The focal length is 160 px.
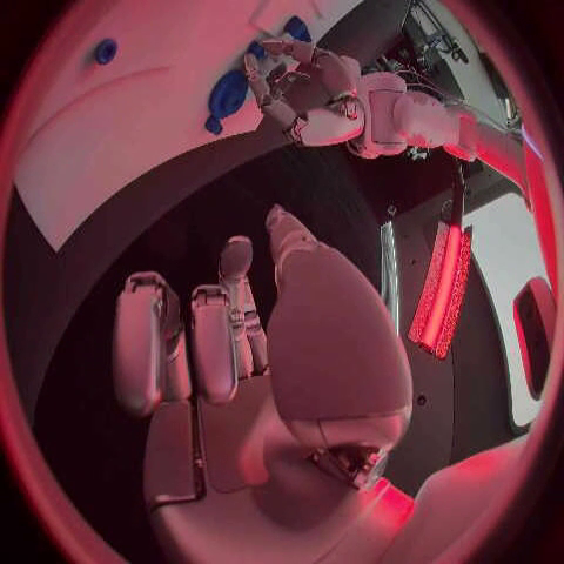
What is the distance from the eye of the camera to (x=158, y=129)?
11.4 cm

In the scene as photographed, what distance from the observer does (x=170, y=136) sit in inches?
5.48

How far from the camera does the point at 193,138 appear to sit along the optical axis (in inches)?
6.96
